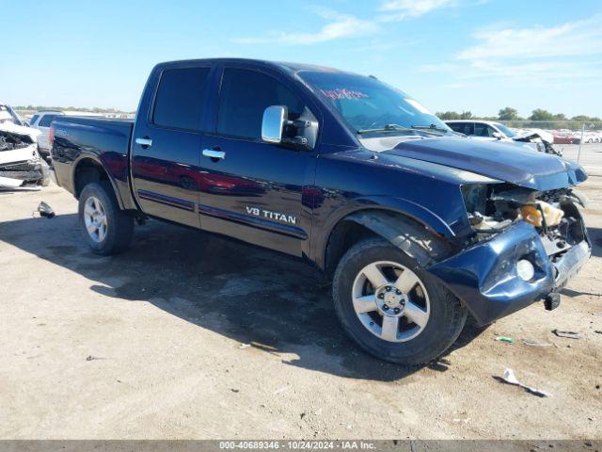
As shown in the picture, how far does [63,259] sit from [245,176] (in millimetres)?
2858

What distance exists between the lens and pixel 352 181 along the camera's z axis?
3391mm

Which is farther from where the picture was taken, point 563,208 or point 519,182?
point 563,208

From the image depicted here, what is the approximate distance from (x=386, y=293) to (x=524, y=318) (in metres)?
1.54

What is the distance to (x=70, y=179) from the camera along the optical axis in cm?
592

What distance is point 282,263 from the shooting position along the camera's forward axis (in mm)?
5602

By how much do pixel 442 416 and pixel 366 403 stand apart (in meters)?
0.43

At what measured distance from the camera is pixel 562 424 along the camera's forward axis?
2.71 m

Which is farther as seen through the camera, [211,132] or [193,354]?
[211,132]

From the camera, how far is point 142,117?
4988 millimetres

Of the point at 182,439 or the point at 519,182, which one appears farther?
the point at 519,182

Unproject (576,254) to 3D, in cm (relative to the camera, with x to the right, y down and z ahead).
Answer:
(203, 21, 367)

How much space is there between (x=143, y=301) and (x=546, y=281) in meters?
3.19

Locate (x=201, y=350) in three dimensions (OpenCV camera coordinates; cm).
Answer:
(-70, 88, 350)

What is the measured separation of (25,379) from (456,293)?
8.83 ft

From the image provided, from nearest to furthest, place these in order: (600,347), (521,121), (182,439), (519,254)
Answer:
(182,439), (519,254), (600,347), (521,121)

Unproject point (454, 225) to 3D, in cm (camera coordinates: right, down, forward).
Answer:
(92, 0, 298)

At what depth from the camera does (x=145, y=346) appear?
3.55 m

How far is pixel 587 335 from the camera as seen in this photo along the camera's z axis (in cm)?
380

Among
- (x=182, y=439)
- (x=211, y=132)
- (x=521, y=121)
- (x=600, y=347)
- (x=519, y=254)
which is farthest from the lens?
(x=521, y=121)

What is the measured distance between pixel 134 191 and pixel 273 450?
3.37m

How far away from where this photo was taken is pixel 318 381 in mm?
3123

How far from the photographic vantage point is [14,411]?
276 centimetres
